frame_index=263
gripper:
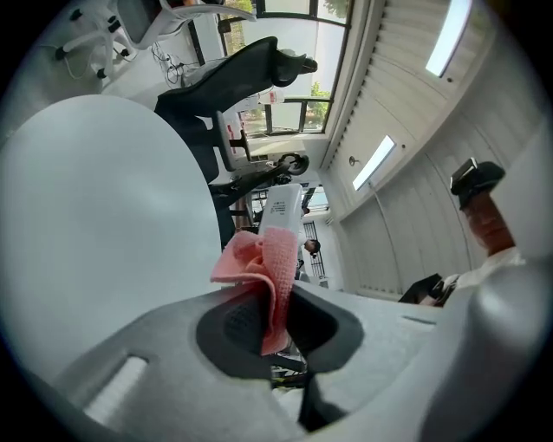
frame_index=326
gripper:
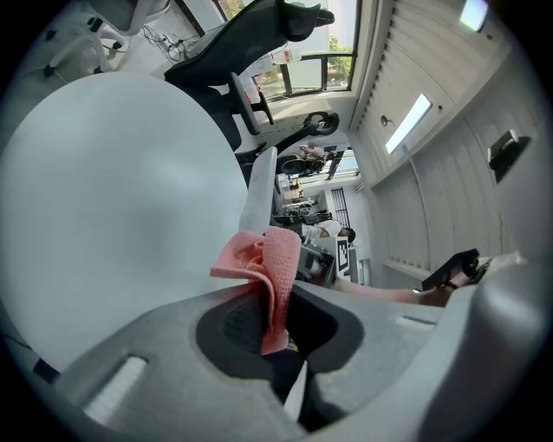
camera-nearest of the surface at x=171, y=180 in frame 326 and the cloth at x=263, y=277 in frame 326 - The cloth at x=263, y=277 in frame 326.
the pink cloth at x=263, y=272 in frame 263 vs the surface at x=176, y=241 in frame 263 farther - The surface at x=176, y=241 in frame 263.
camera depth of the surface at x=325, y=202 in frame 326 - 4.27 metres.
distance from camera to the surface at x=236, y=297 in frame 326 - 0.07 metres.
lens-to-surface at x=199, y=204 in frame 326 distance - 0.21 metres.
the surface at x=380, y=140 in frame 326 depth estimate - 2.34 metres.
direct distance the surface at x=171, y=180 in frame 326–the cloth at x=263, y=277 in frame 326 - 0.19 metres.
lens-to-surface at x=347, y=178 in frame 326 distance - 4.08 metres.
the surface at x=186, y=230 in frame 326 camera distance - 0.18 metres.
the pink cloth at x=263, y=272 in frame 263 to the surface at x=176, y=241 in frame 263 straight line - 0.22 metres.
